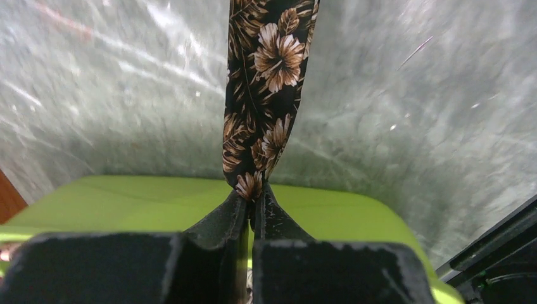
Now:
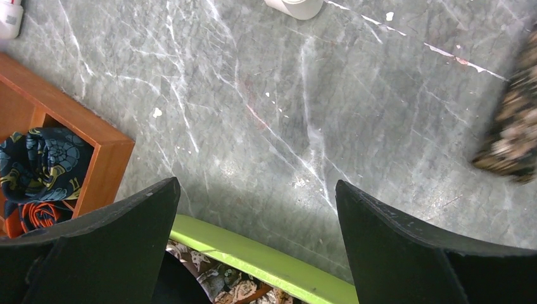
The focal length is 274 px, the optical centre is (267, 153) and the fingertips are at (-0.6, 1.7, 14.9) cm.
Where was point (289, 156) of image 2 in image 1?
[153, 67]
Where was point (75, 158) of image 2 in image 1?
out of view
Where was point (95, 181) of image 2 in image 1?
out of view
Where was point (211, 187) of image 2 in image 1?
[93, 141]
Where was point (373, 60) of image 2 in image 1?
out of view
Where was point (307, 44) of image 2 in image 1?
out of view
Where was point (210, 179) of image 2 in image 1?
[85, 132]
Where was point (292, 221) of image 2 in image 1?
[209, 148]
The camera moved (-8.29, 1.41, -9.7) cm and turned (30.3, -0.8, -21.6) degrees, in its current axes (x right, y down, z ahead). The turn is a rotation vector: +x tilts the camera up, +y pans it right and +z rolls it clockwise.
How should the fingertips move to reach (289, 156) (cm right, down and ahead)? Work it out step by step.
Same point in image 1: (153, 67)
Lens distortion: small
With the camera's turn undone = (153, 67) rotated by (-30.3, 0.8, 21.6) degrees = (174, 179)
Parallax in x = 174 - 289 = -115 px
Pixels from centre = 174 - 267 = -93 px
Depth = (focal length * move right - pixels from centre * move ahead) / parallax = (274 * (-8.29) - (-93) * (-9.7)) / (-115) = (-2271.46 - 902.1) / (-115) = -3173.56 / (-115) = 27.6 cm
Right of the camera = (x - centre x) * depth / focal length = (289 - 267) * 27.6 / 274 = 2.2 cm
Down from the camera = (y - centre y) * depth / focal length = (156 - 153) * 27.6 / 274 = 0.3 cm
Offset = (right, down, depth) - fingertips = (2.2, 0.3, 27.6) - (-0.6, 1.7, 14.9) = (2.8, -1.4, 12.7) cm
Between the fingers? no
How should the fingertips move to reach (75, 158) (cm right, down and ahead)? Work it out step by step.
Same point in image 1: out of view, so can't triangulate
Estimated depth ~ 28.7 cm
Right of the camera ~ -20.4 cm
Down from the camera ~ 0.5 cm
Offset = (right, down, depth) - fingertips = (-20.4, 0.5, 28.7) - (-0.6, 1.7, 14.9) = (-19.8, -1.2, 13.8) cm
Between the fingers? no
